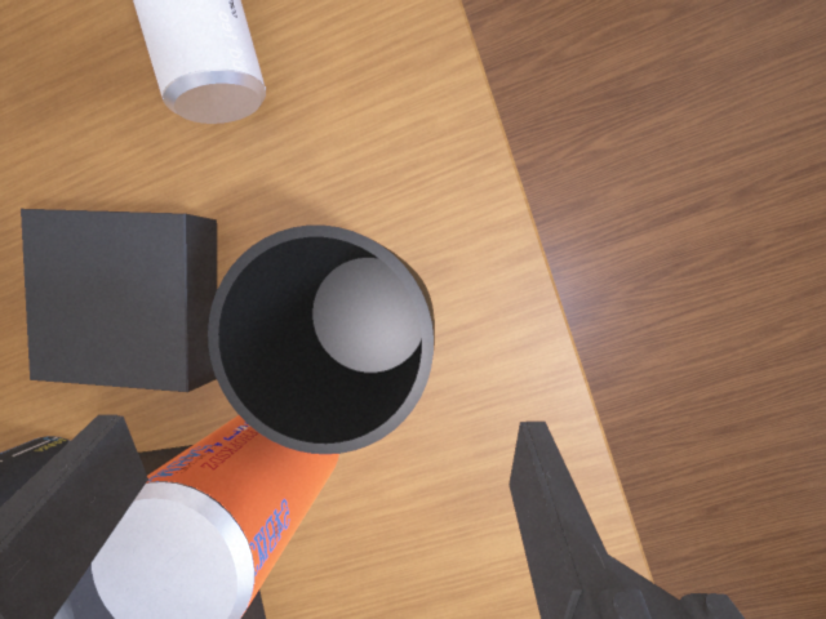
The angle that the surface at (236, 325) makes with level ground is 88 degrees.
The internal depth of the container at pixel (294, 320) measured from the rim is 3.6 inches.
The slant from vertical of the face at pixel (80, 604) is 90 degrees.
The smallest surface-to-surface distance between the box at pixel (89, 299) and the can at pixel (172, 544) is 1.2 inches.
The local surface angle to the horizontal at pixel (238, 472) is 90 degrees.
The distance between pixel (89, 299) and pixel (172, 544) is 6.5 inches.
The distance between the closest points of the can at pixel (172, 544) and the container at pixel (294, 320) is 0.8 inches.
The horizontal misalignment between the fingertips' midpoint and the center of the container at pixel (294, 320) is 1.1 inches.
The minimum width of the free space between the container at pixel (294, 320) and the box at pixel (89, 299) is 2.3 inches.
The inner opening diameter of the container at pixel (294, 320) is 3.2 inches.
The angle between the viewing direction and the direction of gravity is 8 degrees.
